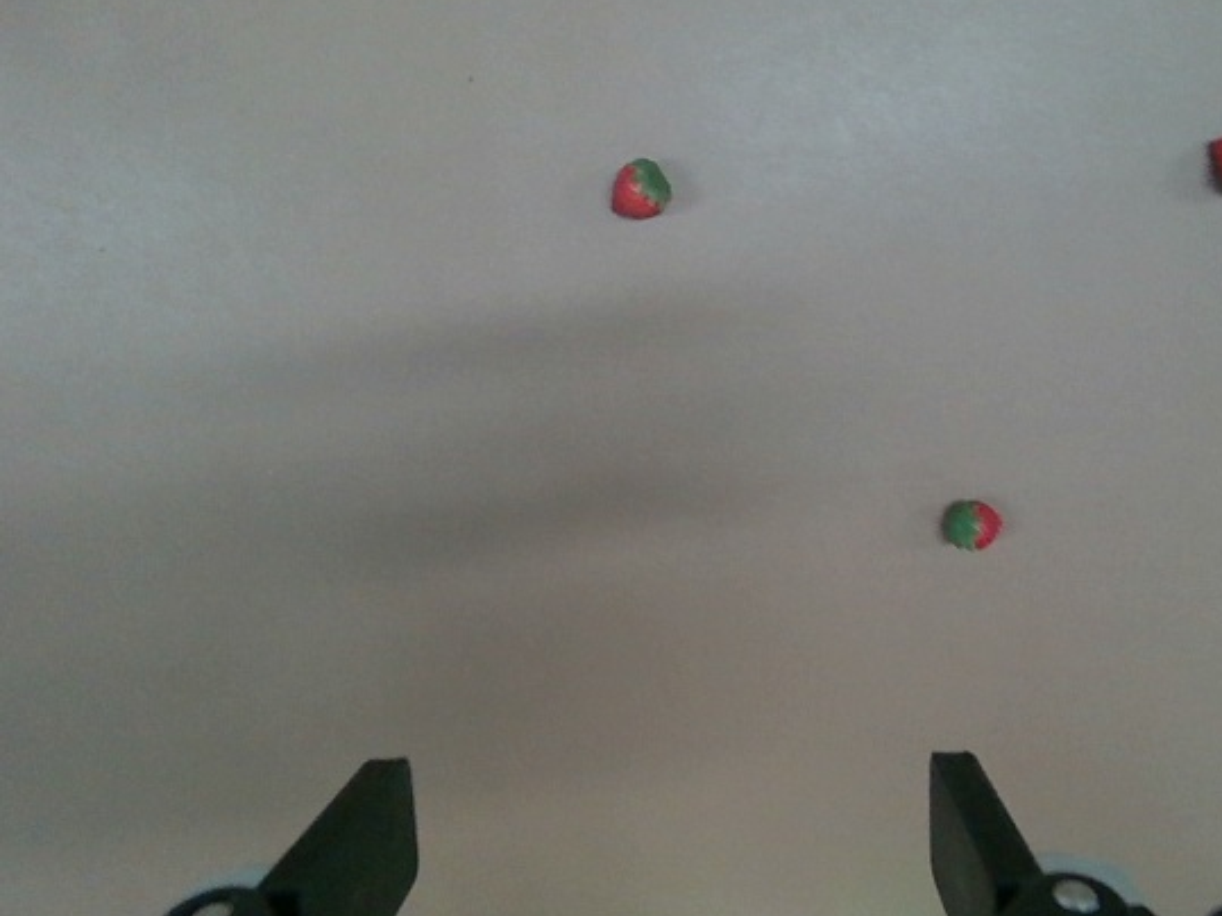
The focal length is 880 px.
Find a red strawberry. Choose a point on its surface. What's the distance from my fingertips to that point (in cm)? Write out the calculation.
Where the fingertips would meet: pixel (673, 767), depth ≈ 16.4 cm
Red strawberry: pixel (642, 189), depth ≈ 48.6 cm
Ahead = object depth - fingertip depth = 48.6 - 16.4 = 32.2 cm
Right of the fingertips ≈ -3.8 cm
Down from the fingertips ≈ -20.3 cm
Straight-line distance = √(ahead² + right² + down²) = √(32.2² + (-3.8)² + (-20.3)²) = 38.3 cm
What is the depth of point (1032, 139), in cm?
49.8
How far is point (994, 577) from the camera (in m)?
0.576
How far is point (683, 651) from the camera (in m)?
0.593
